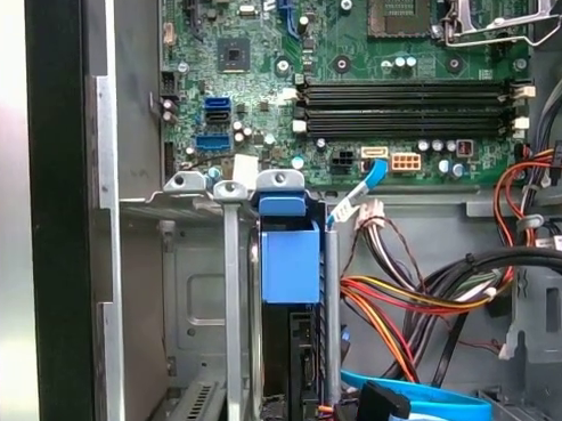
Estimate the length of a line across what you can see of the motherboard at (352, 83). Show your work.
Actual size ≈ 23.7 cm
Edges: (161, 83), (521, 83)
Size in the image = 521 − 161 = 360 px
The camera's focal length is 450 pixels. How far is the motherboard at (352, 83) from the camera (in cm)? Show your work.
Depth = focal length × actual size / size in the image = 450 × 23.7 / 360 = 29.6 cm
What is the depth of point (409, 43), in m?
0.303
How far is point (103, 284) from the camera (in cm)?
15.6
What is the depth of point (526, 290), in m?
0.267
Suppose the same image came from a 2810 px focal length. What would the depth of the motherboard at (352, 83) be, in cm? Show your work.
Depth = focal length × actual size / size in the image = 2810 × 23.7 / 360 = 185.0 cm
